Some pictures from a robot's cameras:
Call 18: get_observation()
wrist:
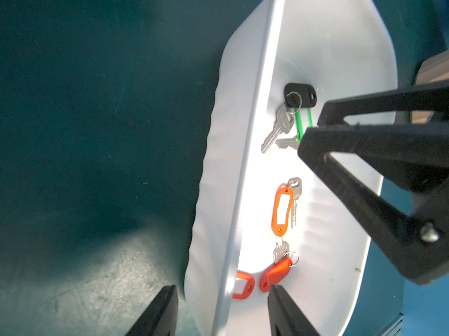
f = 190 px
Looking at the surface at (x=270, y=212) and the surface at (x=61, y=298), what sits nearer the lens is the surface at (x=61, y=298).
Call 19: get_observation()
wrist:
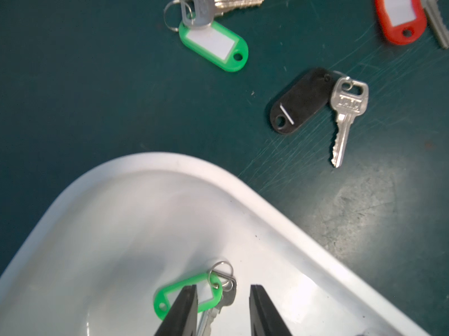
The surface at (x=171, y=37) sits 125 millimeters from the camera.
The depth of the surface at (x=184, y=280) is 120 millimeters.
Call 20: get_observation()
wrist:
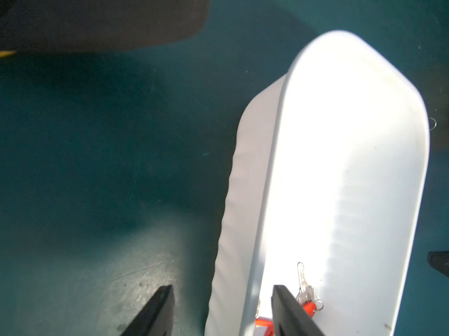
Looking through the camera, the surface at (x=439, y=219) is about 343 millimeters away.
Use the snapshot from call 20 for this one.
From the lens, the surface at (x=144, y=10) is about 80 millimeters away.
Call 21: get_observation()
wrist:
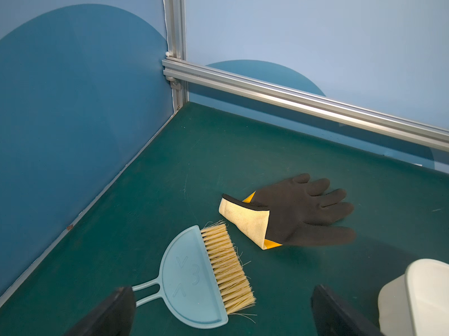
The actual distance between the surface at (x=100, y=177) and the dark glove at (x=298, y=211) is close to 330 millimeters.
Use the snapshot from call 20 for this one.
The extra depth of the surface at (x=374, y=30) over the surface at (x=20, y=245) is 116 millimeters.
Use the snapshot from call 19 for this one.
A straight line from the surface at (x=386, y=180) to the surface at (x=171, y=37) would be 165 millimeters long.
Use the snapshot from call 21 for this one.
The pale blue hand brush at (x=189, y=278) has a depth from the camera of 219 millimeters.
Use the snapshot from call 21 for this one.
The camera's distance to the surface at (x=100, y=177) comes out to 321 millimeters.
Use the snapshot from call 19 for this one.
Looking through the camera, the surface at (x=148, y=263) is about 122 millimeters away.
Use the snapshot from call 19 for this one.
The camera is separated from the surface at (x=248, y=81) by 125 millimeters.
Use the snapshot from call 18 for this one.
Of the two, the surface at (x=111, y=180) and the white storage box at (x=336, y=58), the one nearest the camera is the surface at (x=111, y=180).
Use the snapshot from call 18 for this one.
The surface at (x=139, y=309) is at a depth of 125 millimeters.
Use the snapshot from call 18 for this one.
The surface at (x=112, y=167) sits 110 millimeters from the camera.
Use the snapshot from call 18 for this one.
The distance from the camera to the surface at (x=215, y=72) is 140 millimeters.
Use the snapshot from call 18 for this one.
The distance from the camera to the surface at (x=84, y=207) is 104 millimeters.
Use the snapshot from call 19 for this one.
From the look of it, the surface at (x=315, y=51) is 125 millimeters from the camera.
